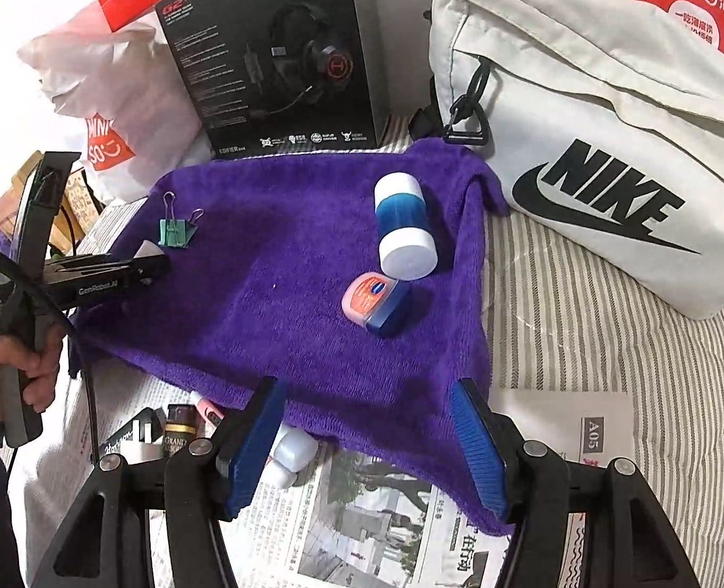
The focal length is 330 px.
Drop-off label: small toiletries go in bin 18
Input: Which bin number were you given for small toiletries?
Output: Bin 18
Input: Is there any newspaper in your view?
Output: Yes, there is newspaper spread out near the bottom.
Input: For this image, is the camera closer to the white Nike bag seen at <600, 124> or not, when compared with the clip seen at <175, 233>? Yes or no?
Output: Yes
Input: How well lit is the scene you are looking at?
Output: It is brightly lit, with the upper left corner looking washed out.
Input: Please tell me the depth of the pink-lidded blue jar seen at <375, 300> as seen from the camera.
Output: 187 mm
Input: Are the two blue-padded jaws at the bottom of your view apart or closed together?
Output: Apart
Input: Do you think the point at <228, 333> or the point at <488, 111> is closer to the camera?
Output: The point at <488, 111>
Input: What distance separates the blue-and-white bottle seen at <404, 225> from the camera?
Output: 199 mm
